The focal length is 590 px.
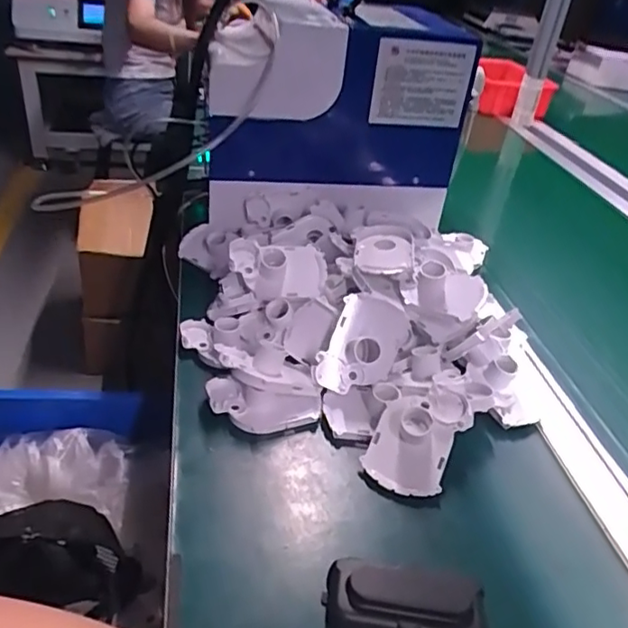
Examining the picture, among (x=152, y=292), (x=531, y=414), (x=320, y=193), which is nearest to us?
(x=531, y=414)

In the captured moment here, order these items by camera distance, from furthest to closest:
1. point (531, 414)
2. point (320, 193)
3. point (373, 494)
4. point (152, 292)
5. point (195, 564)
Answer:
point (152, 292) → point (320, 193) → point (531, 414) → point (373, 494) → point (195, 564)

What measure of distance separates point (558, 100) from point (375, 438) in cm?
142.9

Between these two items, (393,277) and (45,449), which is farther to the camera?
(45,449)

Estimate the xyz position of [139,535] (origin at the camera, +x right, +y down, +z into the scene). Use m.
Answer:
(-0.192, 0.243, 0.650)

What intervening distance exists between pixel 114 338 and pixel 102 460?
0.832 metres

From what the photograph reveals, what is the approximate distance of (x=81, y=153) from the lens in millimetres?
2165

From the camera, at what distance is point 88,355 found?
4.973ft

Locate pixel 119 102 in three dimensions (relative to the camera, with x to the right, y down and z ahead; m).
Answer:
(-0.496, -0.540, 1.509)

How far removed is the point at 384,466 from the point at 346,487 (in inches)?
1.45

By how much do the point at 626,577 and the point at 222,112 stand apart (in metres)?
0.580

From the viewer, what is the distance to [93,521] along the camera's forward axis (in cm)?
59.9

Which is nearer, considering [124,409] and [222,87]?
[222,87]

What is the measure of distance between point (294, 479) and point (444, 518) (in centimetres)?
12.4

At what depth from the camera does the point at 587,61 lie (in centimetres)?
153.4

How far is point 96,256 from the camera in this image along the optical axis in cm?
133.7

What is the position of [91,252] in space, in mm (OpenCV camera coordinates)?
(-501, -139, 1333)

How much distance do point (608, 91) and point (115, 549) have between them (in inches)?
62.32

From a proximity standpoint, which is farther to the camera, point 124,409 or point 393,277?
point 124,409

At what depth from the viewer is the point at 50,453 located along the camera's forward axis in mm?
703

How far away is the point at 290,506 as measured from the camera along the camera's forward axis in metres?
0.469

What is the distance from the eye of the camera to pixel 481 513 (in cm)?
47.4

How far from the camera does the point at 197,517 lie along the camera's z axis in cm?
45.7
